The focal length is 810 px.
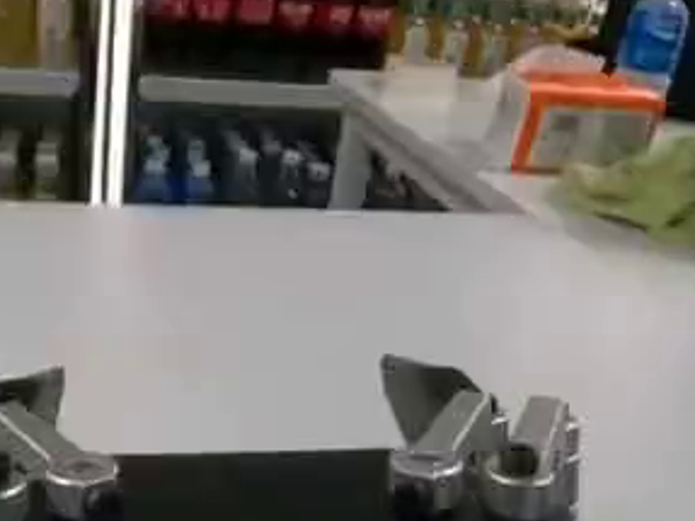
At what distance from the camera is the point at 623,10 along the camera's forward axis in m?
1.262

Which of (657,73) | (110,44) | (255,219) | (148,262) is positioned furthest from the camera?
(110,44)

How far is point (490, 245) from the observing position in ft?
2.117

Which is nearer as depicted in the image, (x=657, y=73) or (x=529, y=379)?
(x=529, y=379)

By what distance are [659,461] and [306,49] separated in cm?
107.8

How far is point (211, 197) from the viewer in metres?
1.392

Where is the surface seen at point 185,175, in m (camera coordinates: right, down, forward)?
(-0.285, -0.148, 1.371)

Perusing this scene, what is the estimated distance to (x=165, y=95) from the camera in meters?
1.280

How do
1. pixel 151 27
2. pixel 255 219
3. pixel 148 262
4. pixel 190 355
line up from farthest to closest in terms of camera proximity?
pixel 151 27
pixel 255 219
pixel 148 262
pixel 190 355

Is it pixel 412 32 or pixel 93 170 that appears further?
pixel 412 32

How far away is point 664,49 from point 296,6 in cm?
59.0

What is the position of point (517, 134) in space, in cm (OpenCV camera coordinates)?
(16.9, -13.0, 85.3)

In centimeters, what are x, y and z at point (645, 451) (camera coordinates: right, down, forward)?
(14.2, 9.2, 42.6)

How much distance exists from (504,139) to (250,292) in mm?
458

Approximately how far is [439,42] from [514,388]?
1087 millimetres

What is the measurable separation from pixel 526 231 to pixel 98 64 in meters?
0.725

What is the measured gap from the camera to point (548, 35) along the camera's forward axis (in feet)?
4.959

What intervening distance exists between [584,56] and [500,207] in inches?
9.47

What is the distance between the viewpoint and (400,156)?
3.426 ft

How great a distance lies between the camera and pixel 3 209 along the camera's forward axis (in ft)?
1.784

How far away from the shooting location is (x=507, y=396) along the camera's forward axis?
17.62 inches

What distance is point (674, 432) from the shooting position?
448mm
